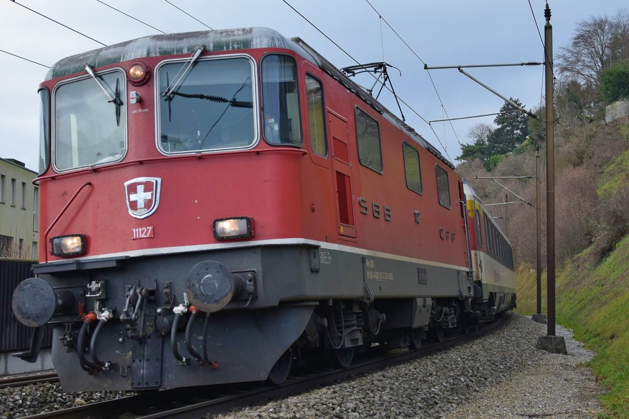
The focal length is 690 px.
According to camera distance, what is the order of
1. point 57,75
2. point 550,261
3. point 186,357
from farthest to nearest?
point 550,261 > point 57,75 > point 186,357

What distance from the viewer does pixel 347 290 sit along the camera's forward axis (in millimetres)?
7355

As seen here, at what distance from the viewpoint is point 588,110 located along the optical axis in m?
60.2

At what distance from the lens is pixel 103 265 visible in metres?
6.29

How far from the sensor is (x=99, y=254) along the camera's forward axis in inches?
256

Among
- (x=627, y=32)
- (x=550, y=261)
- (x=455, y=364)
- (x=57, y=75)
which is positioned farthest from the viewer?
(x=627, y=32)

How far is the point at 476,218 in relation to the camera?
16.8m

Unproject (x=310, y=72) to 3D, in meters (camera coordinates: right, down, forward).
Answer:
(-0.04, -1.43, 7.13)

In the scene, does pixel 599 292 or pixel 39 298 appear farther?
pixel 599 292

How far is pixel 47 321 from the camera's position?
623 cm

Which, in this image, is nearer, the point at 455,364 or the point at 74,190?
the point at 74,190

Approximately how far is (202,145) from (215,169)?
28 centimetres

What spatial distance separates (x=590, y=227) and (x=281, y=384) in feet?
107

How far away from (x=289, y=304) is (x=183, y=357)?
3.52 ft

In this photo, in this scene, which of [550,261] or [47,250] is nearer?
[47,250]

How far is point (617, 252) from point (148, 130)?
78.9ft

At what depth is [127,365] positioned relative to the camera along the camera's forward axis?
249 inches

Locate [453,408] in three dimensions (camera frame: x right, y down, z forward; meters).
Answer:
(1.42, 2.04, 7.06)

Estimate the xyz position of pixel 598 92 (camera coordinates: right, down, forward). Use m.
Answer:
(24.05, -9.93, 58.31)

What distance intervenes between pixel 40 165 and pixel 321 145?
9.74 ft

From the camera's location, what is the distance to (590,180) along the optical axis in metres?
41.9

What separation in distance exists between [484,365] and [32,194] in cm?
2844

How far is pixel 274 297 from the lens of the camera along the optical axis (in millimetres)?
6137
